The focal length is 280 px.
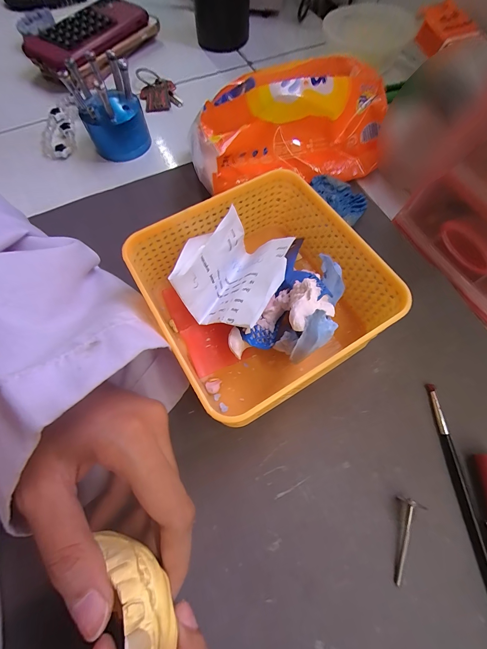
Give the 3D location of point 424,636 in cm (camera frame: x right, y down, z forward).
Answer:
(9.5, 16.4, 14.6)

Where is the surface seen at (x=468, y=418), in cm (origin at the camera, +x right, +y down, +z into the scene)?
(15.3, 6.4, 18.9)

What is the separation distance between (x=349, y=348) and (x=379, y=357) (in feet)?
0.26

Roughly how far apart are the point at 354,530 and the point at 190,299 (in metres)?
0.17

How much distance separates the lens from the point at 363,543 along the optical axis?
162 mm

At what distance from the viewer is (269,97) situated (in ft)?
0.70

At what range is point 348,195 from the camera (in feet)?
0.81

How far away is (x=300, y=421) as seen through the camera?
0.19 m

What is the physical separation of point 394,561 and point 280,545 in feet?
0.21

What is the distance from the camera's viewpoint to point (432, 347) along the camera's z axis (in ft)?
0.69

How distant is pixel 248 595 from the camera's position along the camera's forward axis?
154 millimetres

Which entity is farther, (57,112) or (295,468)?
(57,112)

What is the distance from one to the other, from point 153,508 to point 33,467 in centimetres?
5.5

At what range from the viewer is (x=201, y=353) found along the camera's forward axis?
192 millimetres

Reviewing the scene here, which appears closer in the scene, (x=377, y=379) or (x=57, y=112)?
(x=377, y=379)

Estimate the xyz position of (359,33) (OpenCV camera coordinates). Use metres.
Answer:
(0.136, -0.342, 0.326)

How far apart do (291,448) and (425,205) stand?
229mm

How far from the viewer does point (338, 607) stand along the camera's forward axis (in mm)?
151

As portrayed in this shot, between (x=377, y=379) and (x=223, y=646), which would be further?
(x=377, y=379)

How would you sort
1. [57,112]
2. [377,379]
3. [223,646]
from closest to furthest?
[223,646]
[377,379]
[57,112]

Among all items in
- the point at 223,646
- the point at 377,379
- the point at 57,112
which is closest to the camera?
the point at 223,646

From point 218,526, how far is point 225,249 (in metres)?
0.17

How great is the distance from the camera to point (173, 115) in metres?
0.34
